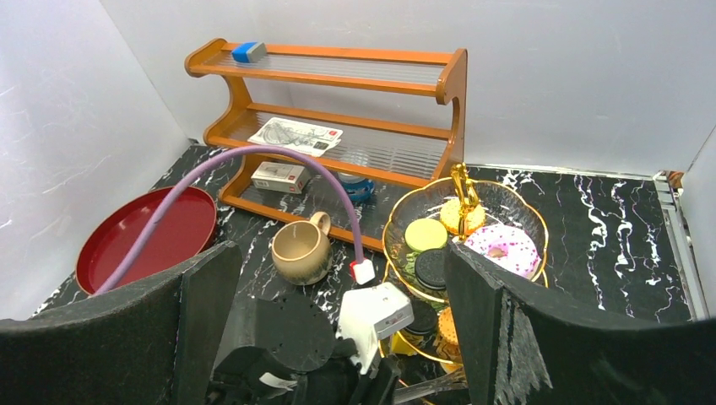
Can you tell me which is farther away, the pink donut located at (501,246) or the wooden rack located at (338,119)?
The wooden rack
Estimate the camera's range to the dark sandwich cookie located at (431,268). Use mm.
357 millimeters
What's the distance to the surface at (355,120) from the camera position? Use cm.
69.7 centimeters
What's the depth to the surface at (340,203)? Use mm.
776 millimeters
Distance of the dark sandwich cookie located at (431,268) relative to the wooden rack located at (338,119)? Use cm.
43.5 centimeters
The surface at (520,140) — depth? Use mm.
732 millimeters
